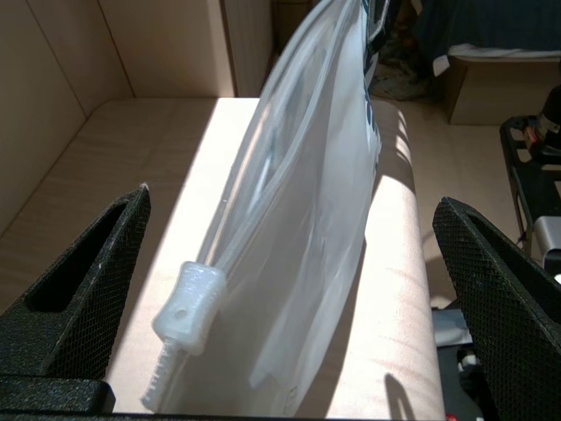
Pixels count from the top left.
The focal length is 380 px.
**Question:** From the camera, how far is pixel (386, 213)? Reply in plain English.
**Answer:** The camera is separated from pixel (386, 213) by 32.4 cm.

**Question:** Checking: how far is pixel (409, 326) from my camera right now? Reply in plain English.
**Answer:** Pixel (409, 326) has a depth from the camera of 25.9 cm.

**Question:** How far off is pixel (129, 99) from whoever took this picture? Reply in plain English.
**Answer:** The distance from the camera to pixel (129, 99) is 45.5 cm.

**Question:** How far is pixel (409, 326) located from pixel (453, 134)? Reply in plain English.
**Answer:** The direct distance between pixel (409, 326) and pixel (453, 134) works out to 131.4 cm.

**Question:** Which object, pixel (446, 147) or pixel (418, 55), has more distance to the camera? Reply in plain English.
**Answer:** Between pixel (446, 147) and pixel (418, 55), the more distant from the lens is pixel (418, 55).

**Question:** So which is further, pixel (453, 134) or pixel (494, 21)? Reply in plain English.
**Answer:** Out of pixel (453, 134) and pixel (494, 21), the one further from the camera is pixel (453, 134).

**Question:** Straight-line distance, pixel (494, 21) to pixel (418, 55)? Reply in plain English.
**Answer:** The Euclidean distance from pixel (494, 21) to pixel (418, 55) measures 59.3 cm.

